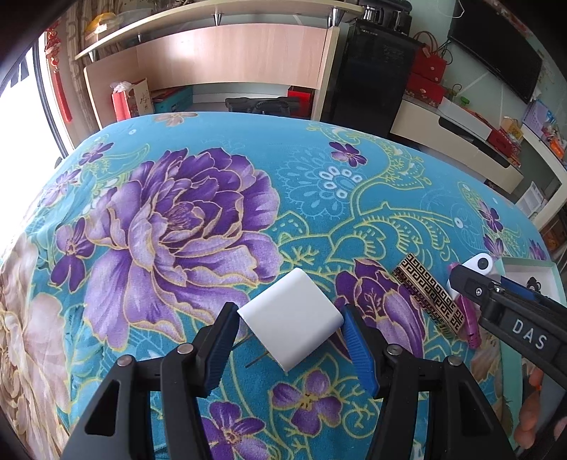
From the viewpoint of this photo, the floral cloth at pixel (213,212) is 0.172 m away.
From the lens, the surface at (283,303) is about 0.109 m away.
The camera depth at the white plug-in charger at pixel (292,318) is 0.105 m.
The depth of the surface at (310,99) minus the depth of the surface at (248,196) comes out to 0.869 m.
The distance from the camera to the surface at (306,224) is 0.173 m.
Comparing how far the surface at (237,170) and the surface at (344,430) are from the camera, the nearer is the surface at (344,430).
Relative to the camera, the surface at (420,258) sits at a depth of 0.173 m.
